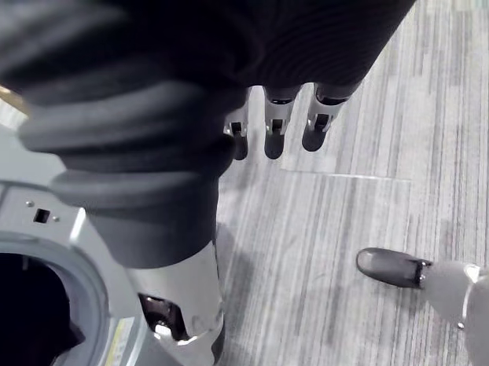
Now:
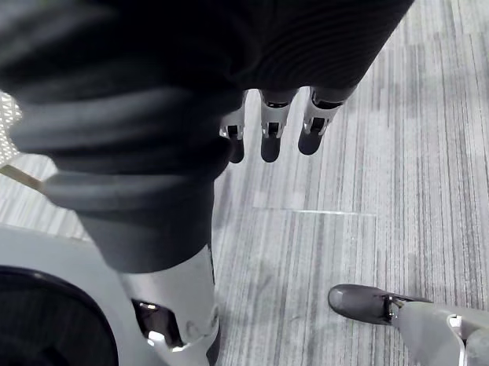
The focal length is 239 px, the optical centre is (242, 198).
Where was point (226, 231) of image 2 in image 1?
[251, 191]
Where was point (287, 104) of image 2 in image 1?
on the gripper
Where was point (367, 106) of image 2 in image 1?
[409, 70]
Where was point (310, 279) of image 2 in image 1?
[338, 240]
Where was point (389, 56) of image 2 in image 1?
[435, 22]
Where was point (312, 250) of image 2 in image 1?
[342, 212]
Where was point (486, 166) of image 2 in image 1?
out of view
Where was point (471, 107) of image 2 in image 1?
out of view
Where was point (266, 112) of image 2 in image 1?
on the gripper
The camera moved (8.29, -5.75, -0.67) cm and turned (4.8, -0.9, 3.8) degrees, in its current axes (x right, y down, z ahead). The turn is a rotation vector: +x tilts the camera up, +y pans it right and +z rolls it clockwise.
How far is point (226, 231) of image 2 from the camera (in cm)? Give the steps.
Same point in image 1: (251, 191)
Lens distortion: small
Corrected for the turn = (251, 191) rotated by (-4.8, 0.9, -3.8) degrees = (255, 210)
Disparity in x = 255 - 226 = 29 px
Pixels from centre = 255 - 242 = 13 px
Depth = (focal length * move right - pixels from centre * move ahead) / disparity = (239 * 8.29 - 13 * (-0.67)) / 29 = (1981.31 - (-8.71)) / 29 = 1990.02 / 29 = 68.6 cm
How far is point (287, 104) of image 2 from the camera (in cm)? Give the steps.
Same point in image 1: it moves with the camera, so can't triangulate
Depth ≈ 13.0 cm
